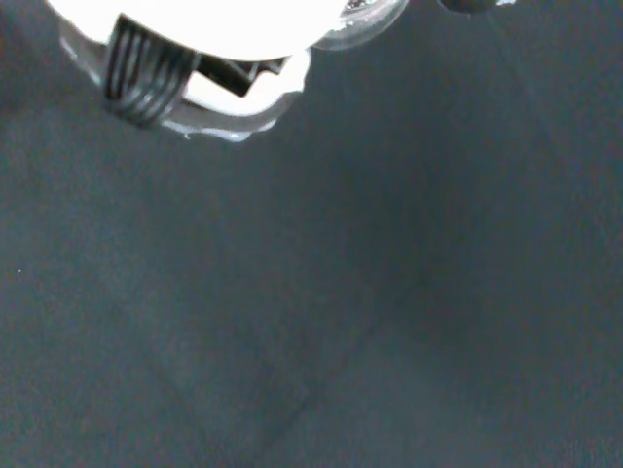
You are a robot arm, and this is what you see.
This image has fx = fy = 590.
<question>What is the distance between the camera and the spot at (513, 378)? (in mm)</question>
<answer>~477 mm</answer>
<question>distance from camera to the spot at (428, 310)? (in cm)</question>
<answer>~43.5 cm</answer>
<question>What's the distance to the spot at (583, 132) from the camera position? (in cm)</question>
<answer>~58.2 cm</answer>
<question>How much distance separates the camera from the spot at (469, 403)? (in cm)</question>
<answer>~44.6 cm</answer>
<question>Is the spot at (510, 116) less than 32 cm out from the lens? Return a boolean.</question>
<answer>False</answer>
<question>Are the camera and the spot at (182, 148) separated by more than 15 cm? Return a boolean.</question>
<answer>True</answer>
